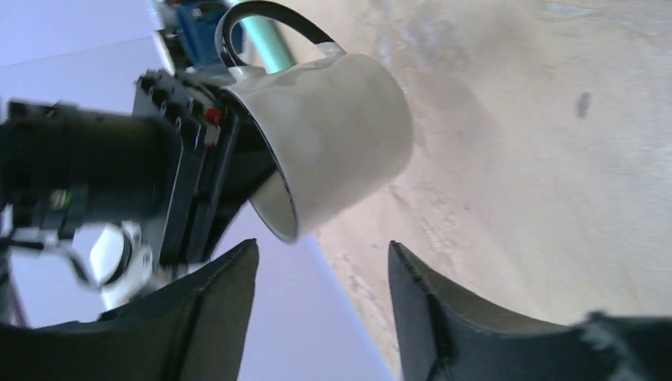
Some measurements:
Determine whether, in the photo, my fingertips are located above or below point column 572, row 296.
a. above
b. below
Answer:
a
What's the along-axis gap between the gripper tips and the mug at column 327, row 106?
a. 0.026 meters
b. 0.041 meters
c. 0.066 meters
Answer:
c
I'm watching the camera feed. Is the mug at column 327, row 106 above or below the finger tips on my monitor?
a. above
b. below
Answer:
a
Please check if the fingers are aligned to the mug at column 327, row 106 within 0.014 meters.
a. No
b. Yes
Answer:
a
